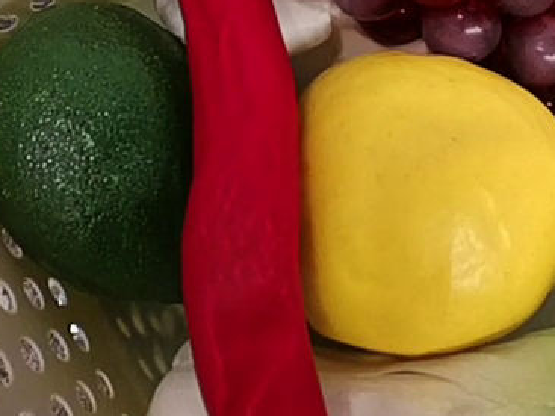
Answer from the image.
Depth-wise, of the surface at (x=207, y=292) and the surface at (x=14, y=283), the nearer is the surface at (x=207, y=292).
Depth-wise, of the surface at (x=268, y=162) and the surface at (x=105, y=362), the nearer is the surface at (x=268, y=162).
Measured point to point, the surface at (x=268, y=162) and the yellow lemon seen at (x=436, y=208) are 3 cm apart.
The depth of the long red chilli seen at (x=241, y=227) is 9 cm.
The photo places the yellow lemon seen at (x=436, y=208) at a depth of 9 cm.
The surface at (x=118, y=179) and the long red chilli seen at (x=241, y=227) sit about 3 cm from each other.
